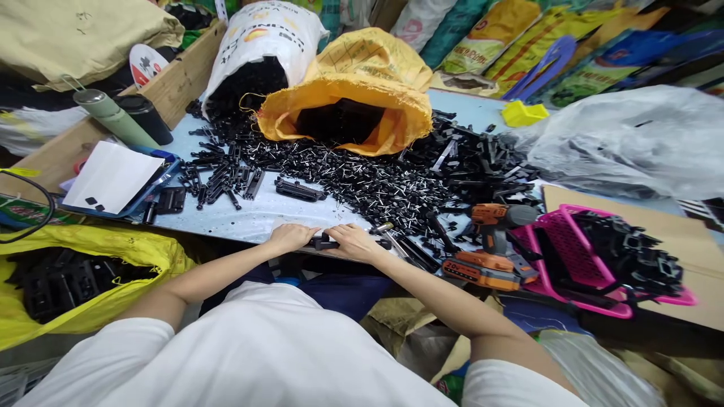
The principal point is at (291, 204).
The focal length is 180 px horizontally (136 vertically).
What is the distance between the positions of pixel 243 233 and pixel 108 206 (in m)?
0.314

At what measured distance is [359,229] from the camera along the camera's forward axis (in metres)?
0.393

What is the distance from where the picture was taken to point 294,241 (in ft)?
1.276

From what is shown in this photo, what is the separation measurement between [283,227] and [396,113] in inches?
19.14

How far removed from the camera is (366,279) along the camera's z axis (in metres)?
0.505

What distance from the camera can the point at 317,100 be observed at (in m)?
0.514

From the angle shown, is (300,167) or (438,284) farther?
(300,167)

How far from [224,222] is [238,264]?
21.2 cm

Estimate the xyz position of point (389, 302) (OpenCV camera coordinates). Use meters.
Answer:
(0.382, 0.511, 0.702)

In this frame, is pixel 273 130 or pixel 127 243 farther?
pixel 273 130

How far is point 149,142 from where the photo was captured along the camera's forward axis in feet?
1.829

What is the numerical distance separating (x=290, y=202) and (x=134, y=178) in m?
0.405

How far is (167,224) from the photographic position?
490 millimetres

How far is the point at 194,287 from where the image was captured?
0.303m

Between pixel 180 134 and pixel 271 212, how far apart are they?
1.693 feet

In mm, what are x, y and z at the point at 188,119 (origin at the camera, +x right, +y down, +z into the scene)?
(-403, -433, 692)

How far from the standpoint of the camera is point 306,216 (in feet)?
1.721

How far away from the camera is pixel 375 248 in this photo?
35.6cm

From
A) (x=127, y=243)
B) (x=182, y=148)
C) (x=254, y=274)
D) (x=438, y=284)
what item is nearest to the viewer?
(x=438, y=284)

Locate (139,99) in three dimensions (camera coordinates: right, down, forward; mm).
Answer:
(-409, -369, 477)

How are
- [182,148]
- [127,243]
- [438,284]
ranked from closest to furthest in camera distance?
[438,284]
[127,243]
[182,148]

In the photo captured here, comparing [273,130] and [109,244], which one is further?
[273,130]

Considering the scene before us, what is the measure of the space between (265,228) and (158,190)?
0.347 meters
